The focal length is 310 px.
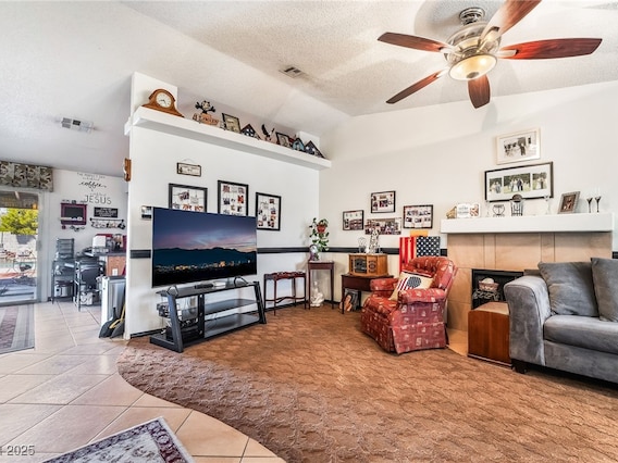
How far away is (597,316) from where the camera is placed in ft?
8.07

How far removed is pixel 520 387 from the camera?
2.26m

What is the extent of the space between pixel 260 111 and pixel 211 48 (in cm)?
137

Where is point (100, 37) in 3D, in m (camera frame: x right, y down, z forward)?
(-1.92, -1.80, 2.92)

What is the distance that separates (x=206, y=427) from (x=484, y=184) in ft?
12.4

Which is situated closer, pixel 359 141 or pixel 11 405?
pixel 11 405

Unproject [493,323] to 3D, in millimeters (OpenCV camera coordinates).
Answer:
(1686, 836, 2726)

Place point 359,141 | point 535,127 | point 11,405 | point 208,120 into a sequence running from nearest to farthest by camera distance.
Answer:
point 11,405
point 535,127
point 208,120
point 359,141

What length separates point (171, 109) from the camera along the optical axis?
360cm

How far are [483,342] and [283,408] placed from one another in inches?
76.4

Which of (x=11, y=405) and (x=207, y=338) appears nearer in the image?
(x=11, y=405)

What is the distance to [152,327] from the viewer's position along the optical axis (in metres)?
3.69

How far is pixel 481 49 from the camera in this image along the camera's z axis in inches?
84.4

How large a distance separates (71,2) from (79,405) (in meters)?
3.05

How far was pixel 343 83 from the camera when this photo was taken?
3.76m

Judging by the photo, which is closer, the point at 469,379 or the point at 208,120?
the point at 469,379

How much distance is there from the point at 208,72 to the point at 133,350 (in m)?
3.12

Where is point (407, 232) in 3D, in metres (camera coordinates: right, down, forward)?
(1.44, 0.01, 4.40)

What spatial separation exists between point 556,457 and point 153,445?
2.11m

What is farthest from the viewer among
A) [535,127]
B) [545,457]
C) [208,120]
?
[208,120]

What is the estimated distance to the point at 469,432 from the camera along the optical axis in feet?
5.70

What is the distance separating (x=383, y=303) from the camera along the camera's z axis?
3234 mm

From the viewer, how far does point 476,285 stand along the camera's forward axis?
366 cm
